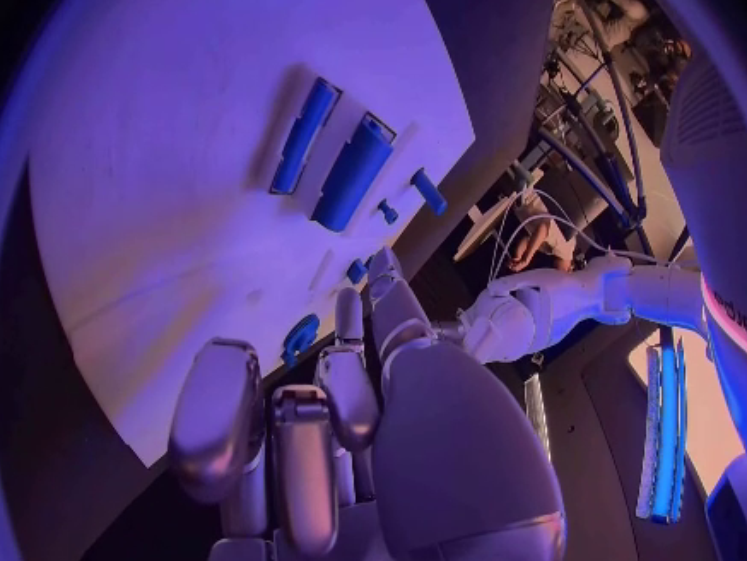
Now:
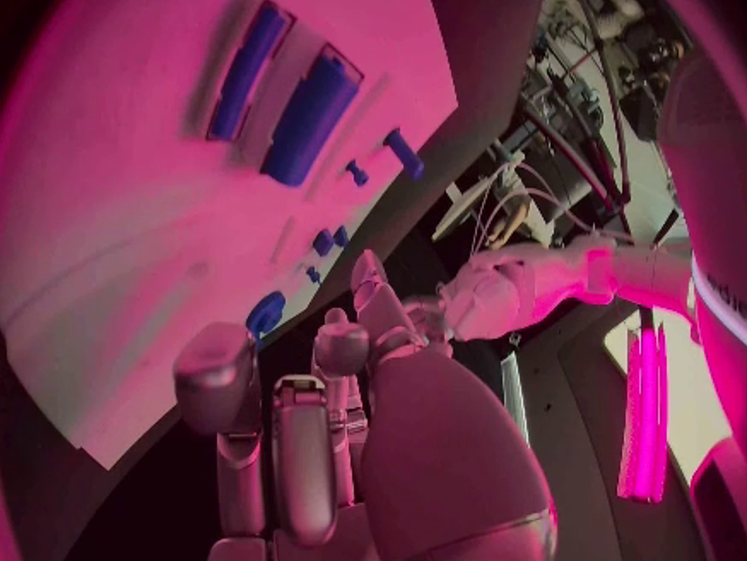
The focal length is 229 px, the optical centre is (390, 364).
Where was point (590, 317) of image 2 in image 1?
[613, 335]
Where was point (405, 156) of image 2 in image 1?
[429, 194]
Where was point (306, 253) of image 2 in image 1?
[340, 281]
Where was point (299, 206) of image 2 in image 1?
[337, 241]
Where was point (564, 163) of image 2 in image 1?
[580, 180]
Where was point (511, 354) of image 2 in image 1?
[534, 375]
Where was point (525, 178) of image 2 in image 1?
[542, 199]
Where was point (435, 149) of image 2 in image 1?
[455, 180]
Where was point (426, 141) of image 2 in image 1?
[447, 174]
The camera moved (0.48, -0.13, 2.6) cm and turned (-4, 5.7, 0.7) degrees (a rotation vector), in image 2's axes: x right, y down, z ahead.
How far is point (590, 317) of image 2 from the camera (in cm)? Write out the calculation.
In image 1: (613, 335)
Lens distortion: too large to triangulate
Depth by eye ≈ 216.3 cm
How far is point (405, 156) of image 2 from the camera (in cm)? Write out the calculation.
In image 1: (429, 194)
Lens distortion: too large to triangulate
Depth by eye ≈ 18.2 cm
